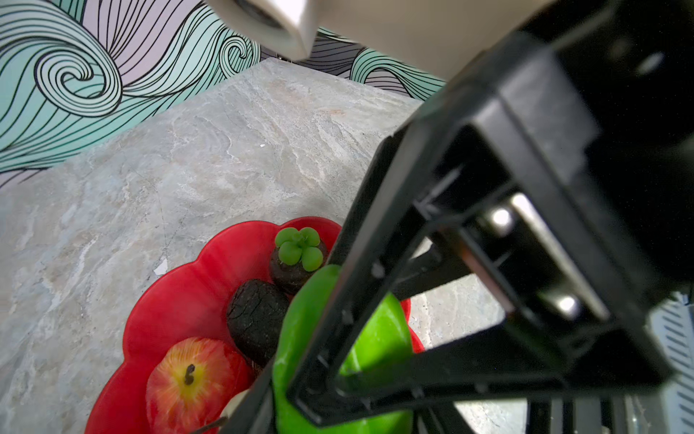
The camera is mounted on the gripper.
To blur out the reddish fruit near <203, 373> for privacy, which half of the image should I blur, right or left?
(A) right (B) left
(B)

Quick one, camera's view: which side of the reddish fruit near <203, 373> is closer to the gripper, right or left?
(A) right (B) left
(A)

